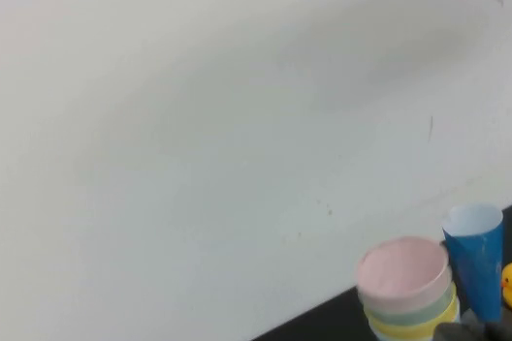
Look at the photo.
The span of the pink cup @ [402, 274] from edge to edge is 8 centimeters.
